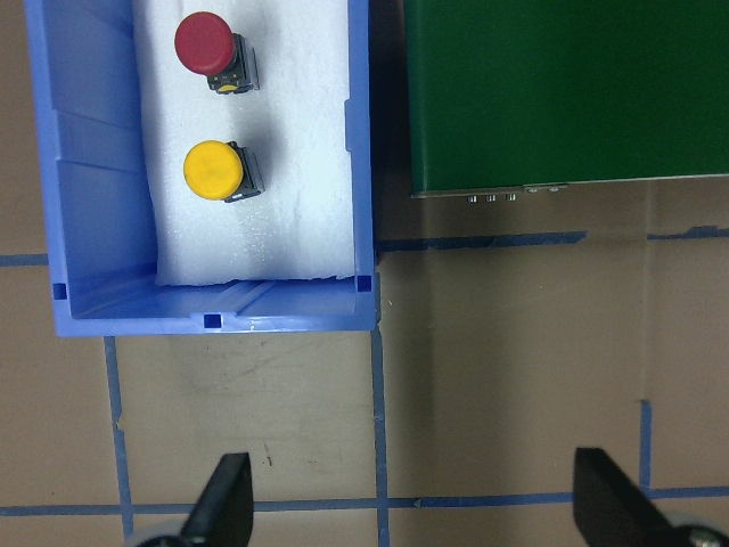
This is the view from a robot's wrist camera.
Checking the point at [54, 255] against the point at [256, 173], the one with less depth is the point at [54, 255].
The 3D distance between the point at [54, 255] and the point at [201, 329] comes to 0.102 meters.
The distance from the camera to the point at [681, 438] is 0.477 meters.
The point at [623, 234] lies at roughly 0.455 meters from the camera.
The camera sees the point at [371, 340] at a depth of 0.472 meters.
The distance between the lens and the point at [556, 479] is 0.485 meters.
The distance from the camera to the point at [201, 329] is 0.328 meters.
